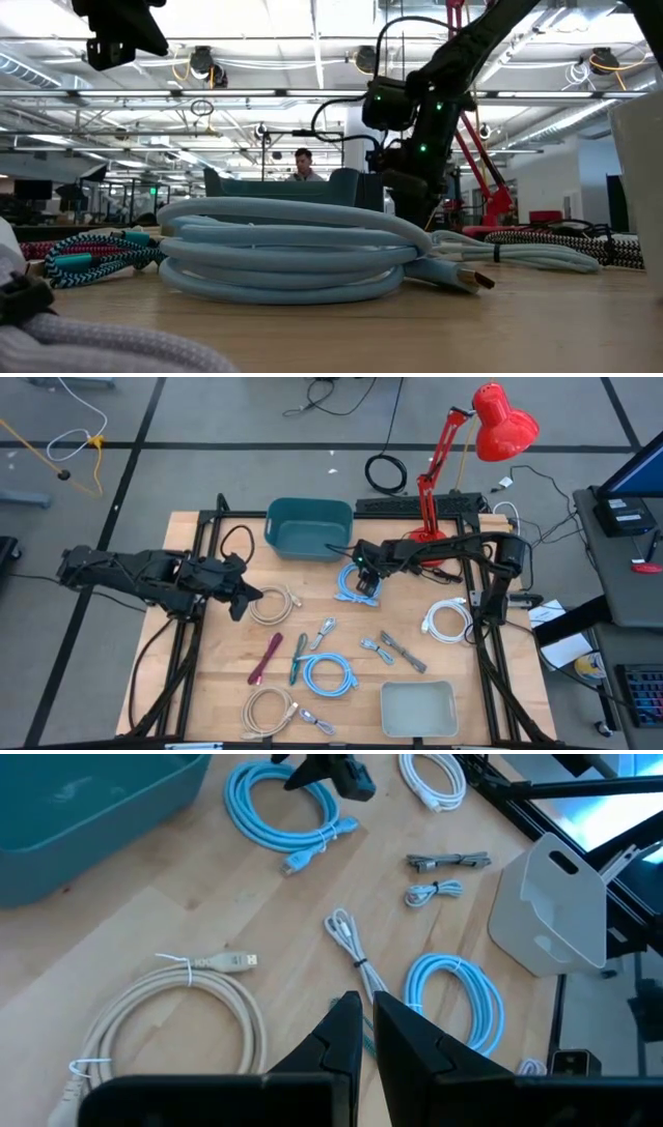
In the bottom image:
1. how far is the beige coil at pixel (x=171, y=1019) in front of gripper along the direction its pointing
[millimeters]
About 146 millimeters
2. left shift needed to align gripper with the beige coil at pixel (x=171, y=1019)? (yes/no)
Yes
